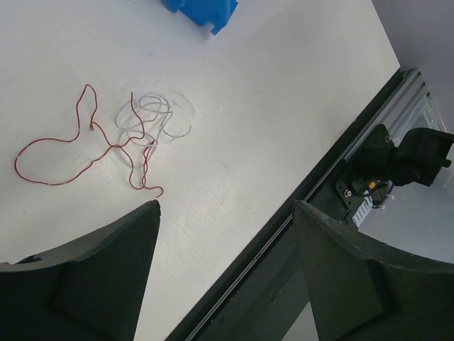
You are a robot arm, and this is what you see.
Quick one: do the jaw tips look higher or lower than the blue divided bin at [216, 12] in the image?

lower

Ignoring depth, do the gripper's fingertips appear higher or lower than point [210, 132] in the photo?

lower

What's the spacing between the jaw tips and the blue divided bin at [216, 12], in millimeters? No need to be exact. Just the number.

298

